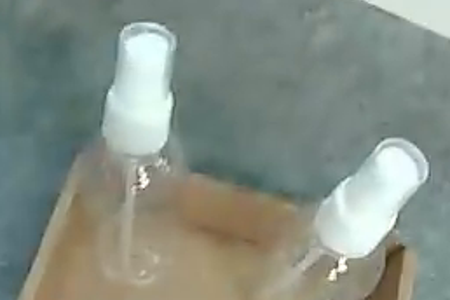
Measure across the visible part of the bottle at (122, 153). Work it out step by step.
True size ≈ 3.6 cm
Opposite edges: (88, 153), (180, 153)
Apparent size = 180 - 88 = 92 px
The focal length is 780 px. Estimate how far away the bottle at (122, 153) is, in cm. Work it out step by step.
Distance from the camera = focal length · true size / apparent size = 780 · 3.6 / 92 = 30.5 cm
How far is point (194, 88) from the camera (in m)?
0.412
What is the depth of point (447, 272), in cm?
37.8
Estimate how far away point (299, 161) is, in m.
0.398
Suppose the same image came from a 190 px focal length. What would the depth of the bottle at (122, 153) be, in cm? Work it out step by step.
Distance from the camera = focal length · true size / apparent size = 190 · 3.6 / 92 = 7.4 cm
